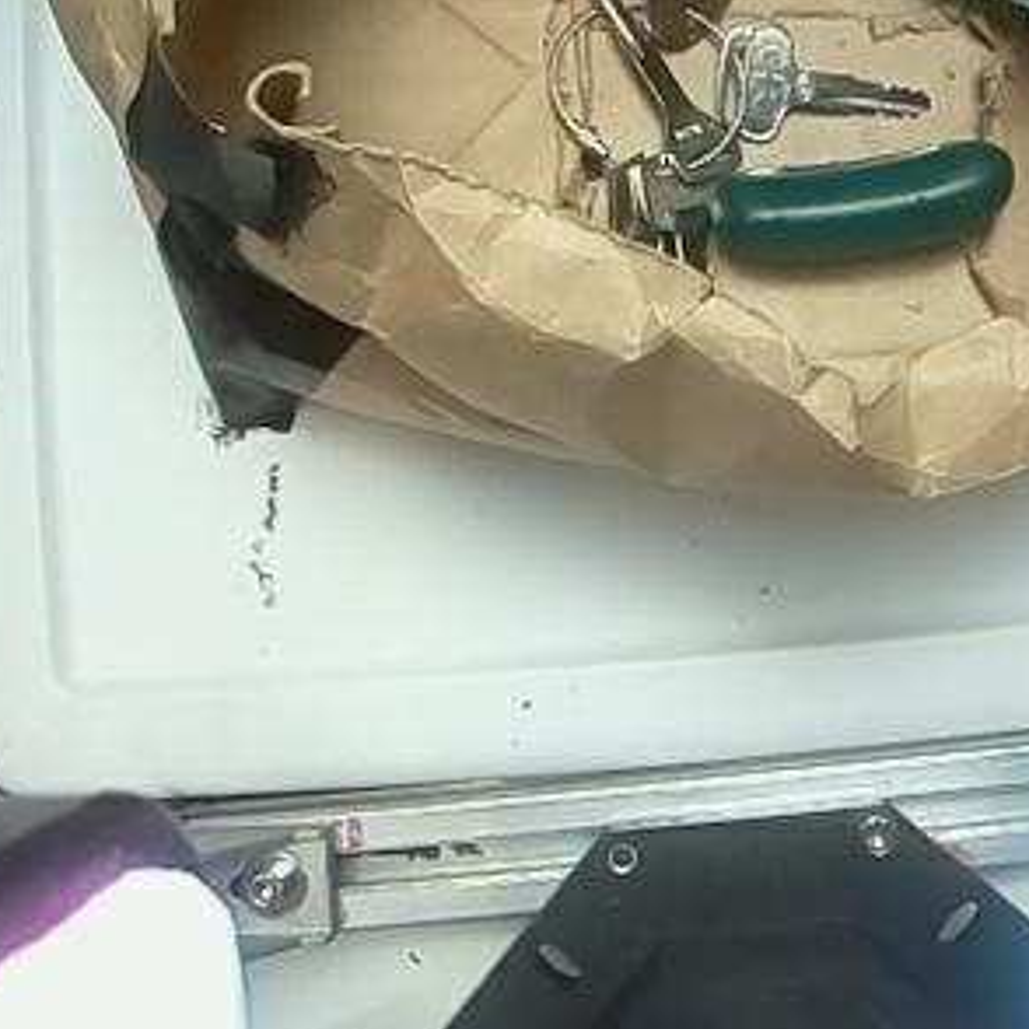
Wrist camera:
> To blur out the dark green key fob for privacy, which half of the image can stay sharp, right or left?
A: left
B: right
A: left
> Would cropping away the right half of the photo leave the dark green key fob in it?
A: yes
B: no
B: no
